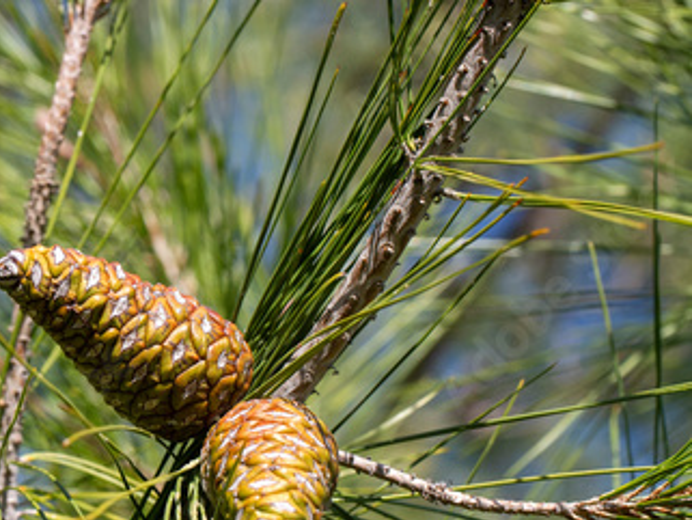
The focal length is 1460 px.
Estimate the yellow-green pine cone at 132,337's real width, not how big it looks in the image. Use centimetres. A rough figure will do. Format: JSON Answer: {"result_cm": 4}
wondering how long the yellow-green pine cone at 132,337 is
Use centimetres. A rough figure will do. Format: JSON Answer: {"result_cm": 8}
Estimate how far from the lens the yellow-green pine cone at 132,337 is. Use centimetres. A rough figure will do. Format: JSON Answer: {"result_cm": 44}
